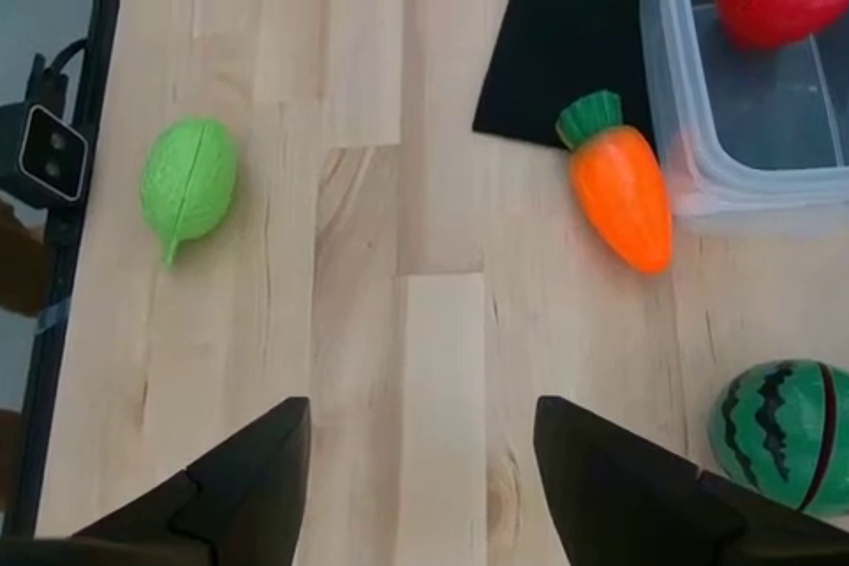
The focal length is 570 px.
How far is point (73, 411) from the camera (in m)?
0.315
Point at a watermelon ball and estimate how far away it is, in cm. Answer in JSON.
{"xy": [807, 429], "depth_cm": 20.1}
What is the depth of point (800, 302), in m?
0.266
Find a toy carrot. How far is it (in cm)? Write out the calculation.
Position in the image: (619, 186)
Opposite edges: (582, 99), (656, 271)
Apparent size = sqrt((656 - 582)**2 + (271 - 99)**2) = 187 px
Real size ~ 8.9 cm
Distance from the camera = focal length * real size / apparent size = 570 * 8.9 / 187 = 27.1 cm
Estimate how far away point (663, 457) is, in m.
0.079
